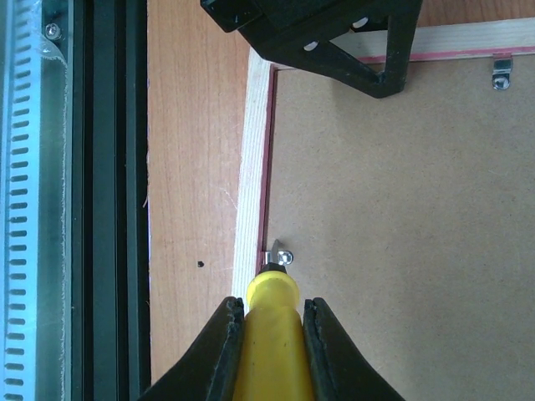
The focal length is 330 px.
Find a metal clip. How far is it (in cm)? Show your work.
Position in the image: (502, 70)
Endpoints: (500, 90), (504, 54)
Apparent size = sqrt((504 - 500)**2 + (90 - 54)**2) = 36 px
Physical size ~ 1.8 cm
Depth = focal length * physical size / apparent size = 330 * 1.8 / 36 = 16.5 cm
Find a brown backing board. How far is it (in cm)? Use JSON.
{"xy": [402, 194], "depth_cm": 17.3}
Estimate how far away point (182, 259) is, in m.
0.216
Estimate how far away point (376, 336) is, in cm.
17.2
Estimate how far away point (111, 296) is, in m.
0.227
